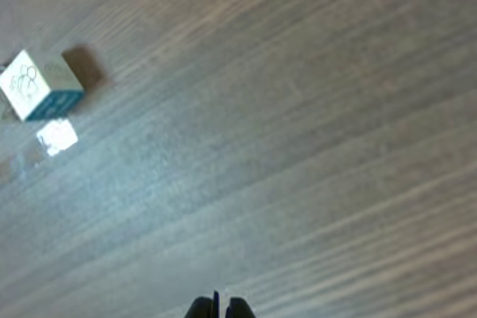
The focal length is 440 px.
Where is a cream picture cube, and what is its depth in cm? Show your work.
Pixel: (43, 90)
Edge pixels: (18, 55), (61, 116)
Size in pixels = √((61 − 18)² + (116 − 55)²) = 75 px
True size ≈ 4.3 cm
Depth = focal length × true size ÷ size in pixels = 440 × 4.3 ÷ 75 = 25.2 cm
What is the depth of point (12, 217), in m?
0.308
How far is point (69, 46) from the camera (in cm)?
27.0
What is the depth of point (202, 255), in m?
0.254
